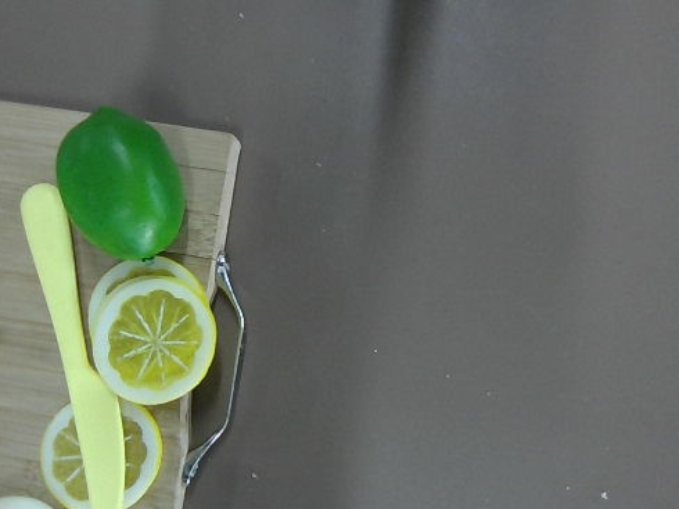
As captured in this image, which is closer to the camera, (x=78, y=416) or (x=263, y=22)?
(x=78, y=416)

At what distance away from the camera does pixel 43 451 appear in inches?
11.16

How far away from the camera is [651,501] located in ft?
0.942

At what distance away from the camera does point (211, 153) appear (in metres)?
0.285

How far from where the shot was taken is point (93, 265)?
28.5cm

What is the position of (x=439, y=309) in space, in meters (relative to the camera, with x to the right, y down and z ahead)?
(0.046, 0.026, 0.294)

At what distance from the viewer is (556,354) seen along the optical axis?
291 mm

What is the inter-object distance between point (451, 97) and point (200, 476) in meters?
0.210

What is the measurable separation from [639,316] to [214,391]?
19.9 centimetres

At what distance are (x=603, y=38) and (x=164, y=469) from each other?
278mm

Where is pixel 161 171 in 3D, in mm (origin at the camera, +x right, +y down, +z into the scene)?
(-68, -32, 250)

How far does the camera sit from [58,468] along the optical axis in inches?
11.12

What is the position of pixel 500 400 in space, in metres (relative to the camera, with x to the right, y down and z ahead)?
(0.074, 0.067, 0.292)

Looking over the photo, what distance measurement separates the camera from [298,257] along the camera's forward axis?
29.8cm

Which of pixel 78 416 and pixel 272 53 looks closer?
pixel 78 416

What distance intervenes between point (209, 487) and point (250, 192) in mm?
137

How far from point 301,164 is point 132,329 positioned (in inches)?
4.09

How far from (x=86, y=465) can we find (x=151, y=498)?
0.031 meters

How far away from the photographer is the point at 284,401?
0.297m

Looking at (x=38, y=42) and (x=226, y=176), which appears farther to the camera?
(x=38, y=42)

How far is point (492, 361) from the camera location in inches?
11.52
